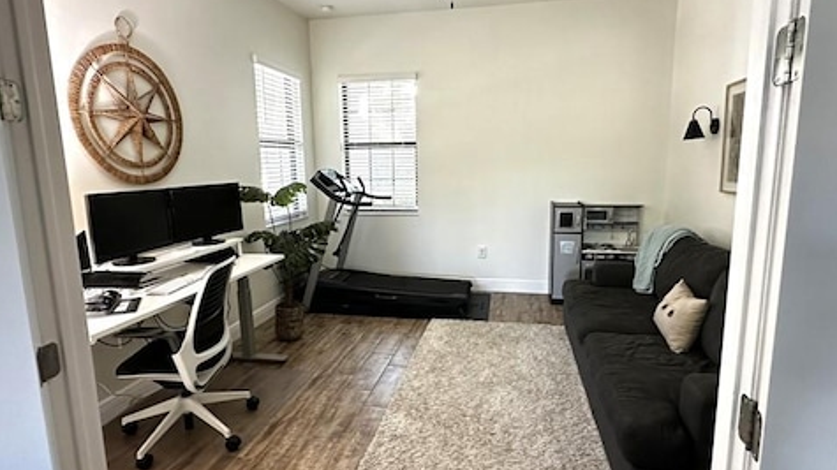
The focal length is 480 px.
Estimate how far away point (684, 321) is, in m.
2.512
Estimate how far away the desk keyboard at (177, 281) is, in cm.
252.9
